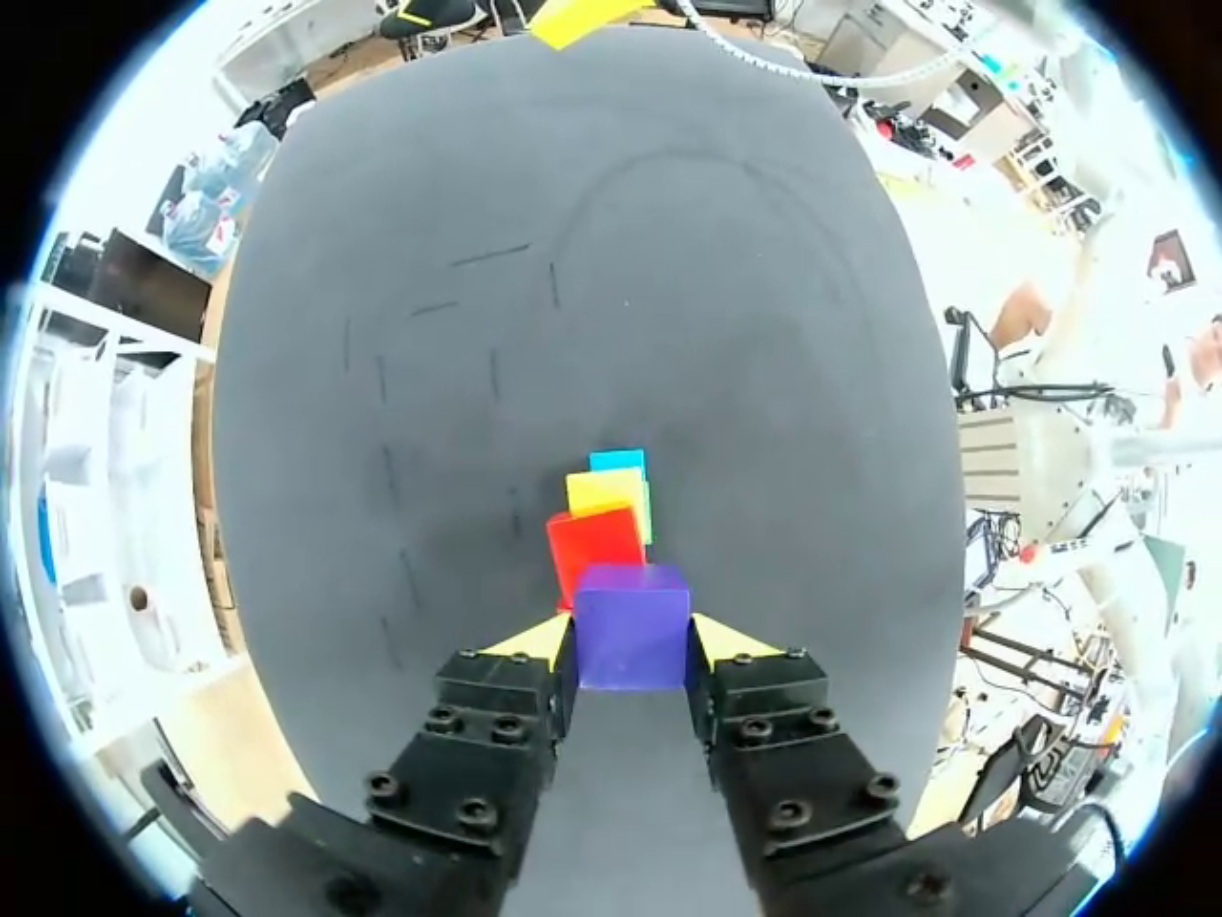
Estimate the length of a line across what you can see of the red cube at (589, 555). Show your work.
Actual size ≈ 3.0 cm
Opposite edges: (554, 562), (642, 546)
Apparent size = √((642 - 554)² + (562 - 546)²) = 89 px
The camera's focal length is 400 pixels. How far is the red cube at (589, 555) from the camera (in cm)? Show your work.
Depth = focal length × actual size / apparent size = 400 × 3.0 / 89 = 13.5 cm
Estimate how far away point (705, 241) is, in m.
0.261
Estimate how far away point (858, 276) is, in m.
0.272
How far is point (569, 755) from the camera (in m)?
0.239
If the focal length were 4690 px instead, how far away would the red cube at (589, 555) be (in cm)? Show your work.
Depth = focal length × actual size / apparent size = 4690 × 3.0 / 89 = 158.1 cm
